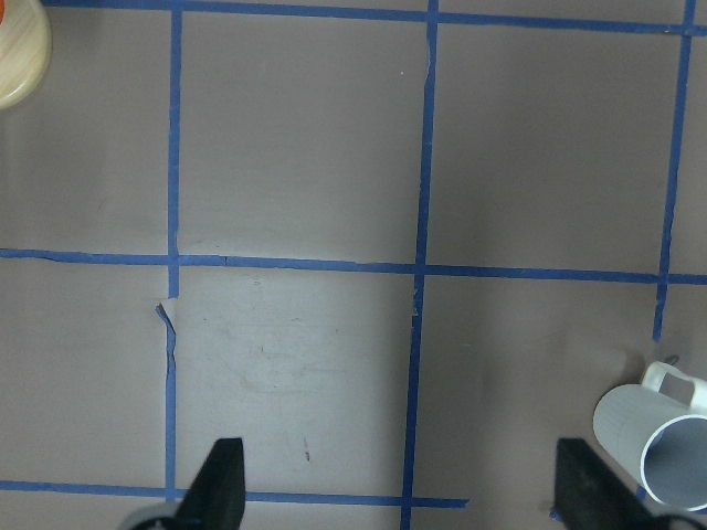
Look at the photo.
100 cm — is the point at <655, 46> closer than that to the camera? yes
How far does the point at <622, 92> lie from the point of view of this shot? The point at <622, 92> sits about 49.1 cm away.
what depth is the point at <218, 364> at 51.2 cm or so.
Depth estimate for the point at <471, 231>, please. That's 50.2 cm.
how far apart the point at <655, 46> and the point at <471, 231> Close to 24.7 cm.
Distance, the point at <622, 92> to the point at <409, 438>? Estimated: 39.9 cm.
Find the distance between the point at <506, 360> and the camera. Depth: 51.4 cm.
how far away is the point at <261, 367> from the camera in this shot 51.2 cm or so.
